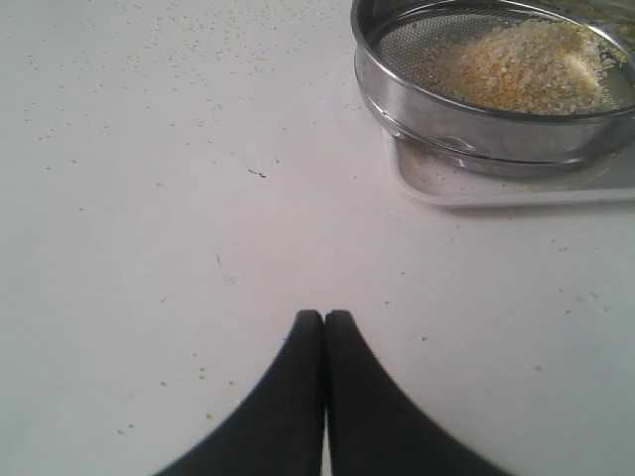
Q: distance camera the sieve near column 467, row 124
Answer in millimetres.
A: Somewhere near 268 millimetres.
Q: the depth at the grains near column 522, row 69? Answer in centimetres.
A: 32.2 centimetres or so.
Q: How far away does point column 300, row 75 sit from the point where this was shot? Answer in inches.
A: The depth is 15.3 inches.
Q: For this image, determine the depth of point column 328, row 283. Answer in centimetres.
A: It's about 26.0 centimetres away.
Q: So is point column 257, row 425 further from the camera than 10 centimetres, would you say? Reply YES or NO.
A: NO
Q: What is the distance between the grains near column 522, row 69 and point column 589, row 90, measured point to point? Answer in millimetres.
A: About 47 millimetres apart.
